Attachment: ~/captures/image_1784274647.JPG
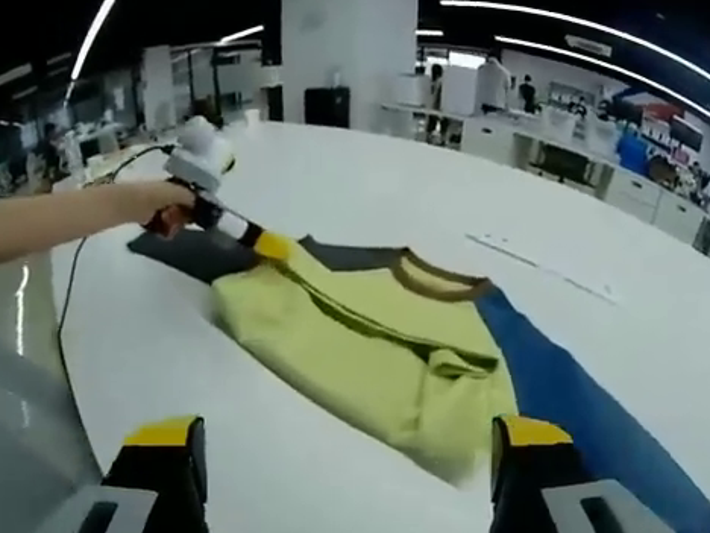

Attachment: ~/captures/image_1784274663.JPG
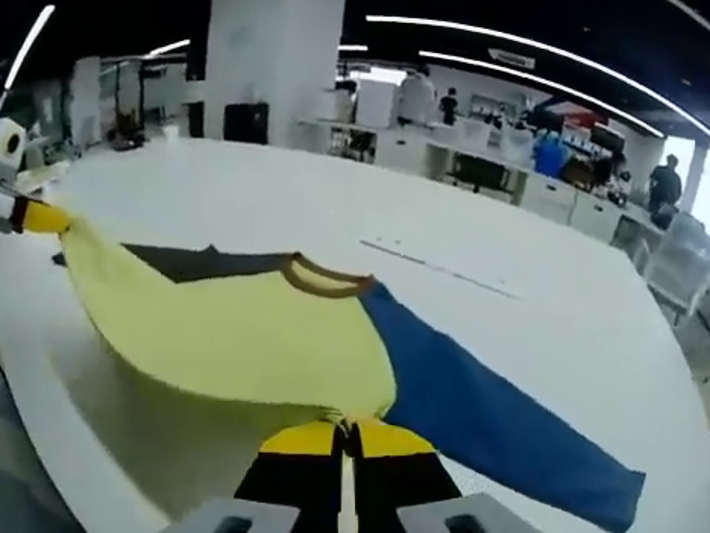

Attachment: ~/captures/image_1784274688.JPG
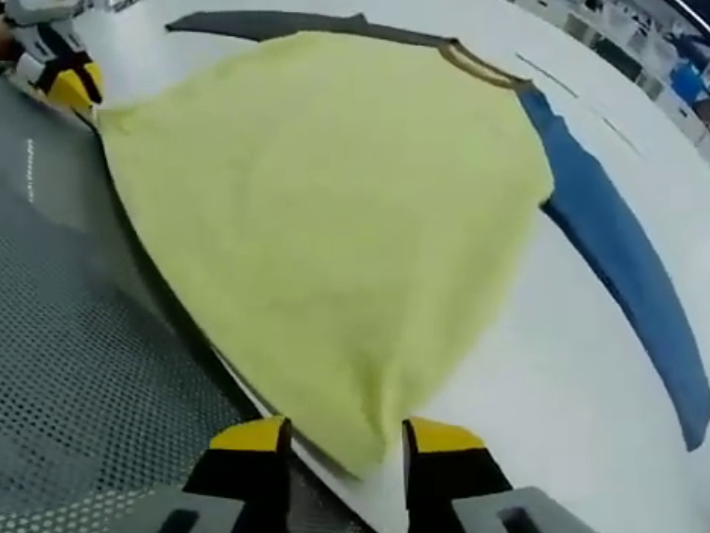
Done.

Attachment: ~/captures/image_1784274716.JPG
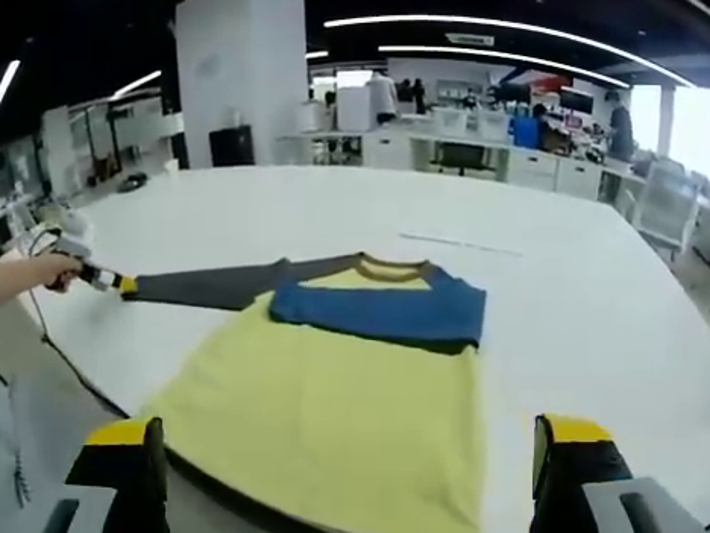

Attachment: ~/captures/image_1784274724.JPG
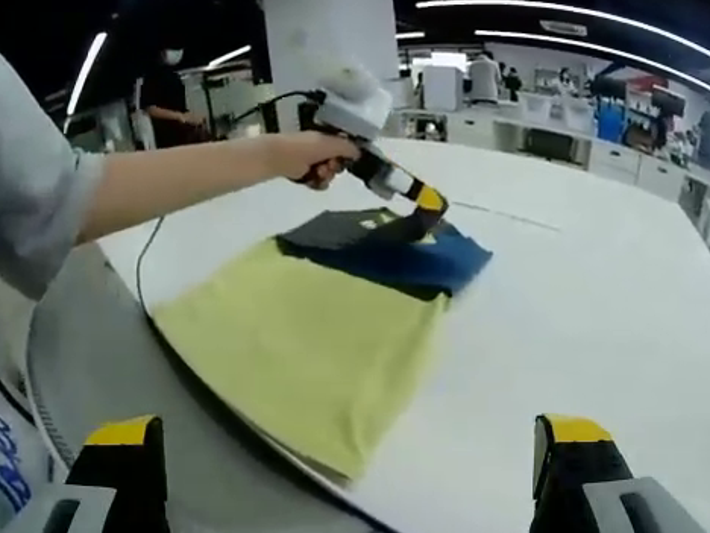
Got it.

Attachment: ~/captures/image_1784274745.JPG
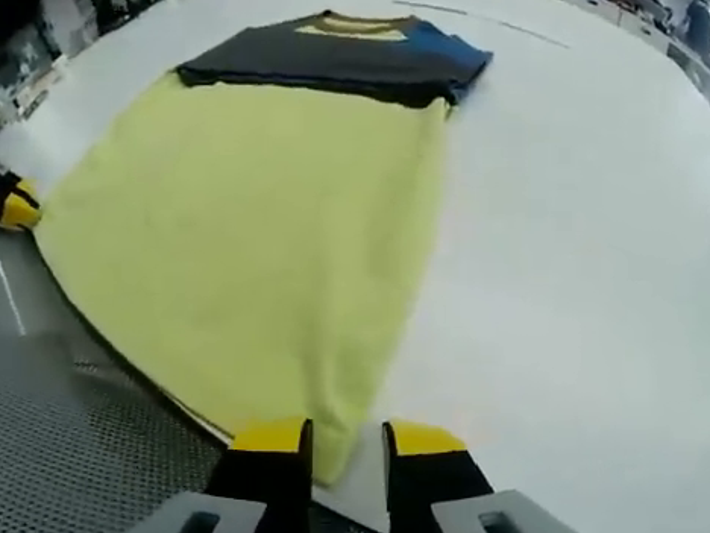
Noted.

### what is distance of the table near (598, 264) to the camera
~14.5 centimetres.

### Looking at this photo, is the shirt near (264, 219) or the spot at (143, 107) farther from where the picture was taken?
The spot at (143, 107).

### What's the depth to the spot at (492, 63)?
~26.3 centimetres.

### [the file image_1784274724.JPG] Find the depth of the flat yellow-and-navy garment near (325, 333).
~35.4 centimetres.

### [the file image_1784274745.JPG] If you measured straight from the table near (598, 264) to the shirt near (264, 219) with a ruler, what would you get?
~19.2 centimetres.

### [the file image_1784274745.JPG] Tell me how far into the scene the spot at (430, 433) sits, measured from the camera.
~9.1 centimetres.

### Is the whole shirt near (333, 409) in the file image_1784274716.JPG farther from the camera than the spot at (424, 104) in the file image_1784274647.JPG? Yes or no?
No.

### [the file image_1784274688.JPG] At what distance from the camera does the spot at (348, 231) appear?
~19.8 centimetres.

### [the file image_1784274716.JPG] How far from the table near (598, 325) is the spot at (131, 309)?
~79.4 centimetres.

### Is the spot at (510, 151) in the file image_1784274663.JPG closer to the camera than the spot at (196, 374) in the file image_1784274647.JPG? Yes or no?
No.

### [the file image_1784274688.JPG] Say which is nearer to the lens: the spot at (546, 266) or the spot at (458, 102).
The spot at (546, 266).

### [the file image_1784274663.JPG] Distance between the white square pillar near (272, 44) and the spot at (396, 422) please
~314.2 centimetres.

